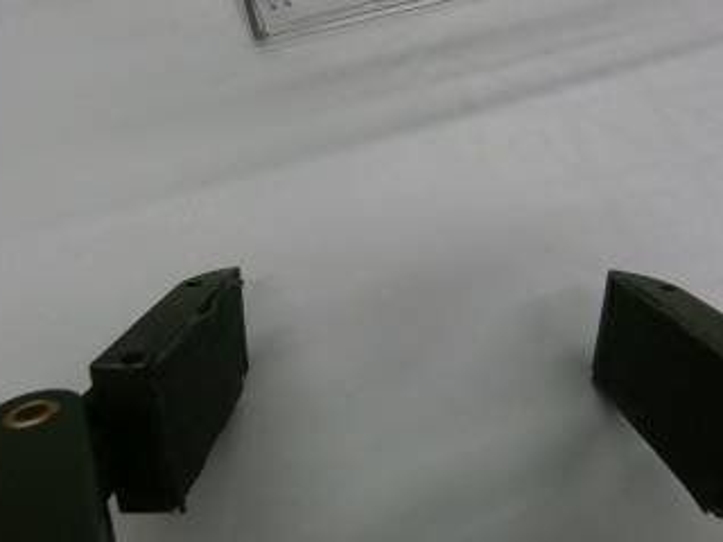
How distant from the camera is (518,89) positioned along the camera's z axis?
14.9 cm

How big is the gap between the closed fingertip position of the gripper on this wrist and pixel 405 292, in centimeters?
0.8

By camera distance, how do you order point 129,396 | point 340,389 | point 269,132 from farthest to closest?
1. point 269,132
2. point 340,389
3. point 129,396

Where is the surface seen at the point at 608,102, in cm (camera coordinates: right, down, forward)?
(7.5, -5.1, 14.5)

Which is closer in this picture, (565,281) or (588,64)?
(565,281)

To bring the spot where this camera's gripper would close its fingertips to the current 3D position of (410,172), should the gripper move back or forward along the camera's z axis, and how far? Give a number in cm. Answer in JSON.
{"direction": "forward", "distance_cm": 2.3}

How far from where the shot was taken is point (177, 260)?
0.415ft

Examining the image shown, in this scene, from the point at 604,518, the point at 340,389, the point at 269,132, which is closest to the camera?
the point at 604,518

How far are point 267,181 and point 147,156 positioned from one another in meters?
0.04

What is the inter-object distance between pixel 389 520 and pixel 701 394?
63mm

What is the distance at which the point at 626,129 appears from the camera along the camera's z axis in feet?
0.46

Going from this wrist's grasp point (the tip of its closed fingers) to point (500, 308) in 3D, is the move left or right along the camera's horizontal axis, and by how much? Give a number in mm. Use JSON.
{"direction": "right", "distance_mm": 21}

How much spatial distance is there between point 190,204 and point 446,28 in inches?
3.98

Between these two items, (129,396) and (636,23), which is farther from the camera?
(636,23)

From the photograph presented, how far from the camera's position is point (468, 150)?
139 millimetres

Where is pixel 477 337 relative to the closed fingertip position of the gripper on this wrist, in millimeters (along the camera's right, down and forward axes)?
(15, 8, 2)

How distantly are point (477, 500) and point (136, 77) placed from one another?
0.15m

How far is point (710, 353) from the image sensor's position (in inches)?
2.59

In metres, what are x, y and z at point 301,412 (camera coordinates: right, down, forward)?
(-0.013, 0.032, 0.110)

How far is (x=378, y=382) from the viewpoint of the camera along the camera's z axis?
11.2 centimetres

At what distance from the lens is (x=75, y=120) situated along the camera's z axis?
147 mm

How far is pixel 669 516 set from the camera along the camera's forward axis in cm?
8.5

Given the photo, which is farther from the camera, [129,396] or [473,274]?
[473,274]

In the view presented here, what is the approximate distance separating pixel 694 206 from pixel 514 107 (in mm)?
57

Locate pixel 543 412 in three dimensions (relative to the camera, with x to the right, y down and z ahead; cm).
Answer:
(4.1, 3.1, 10.8)

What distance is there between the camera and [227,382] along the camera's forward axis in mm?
86

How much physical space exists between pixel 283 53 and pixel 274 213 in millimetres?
61
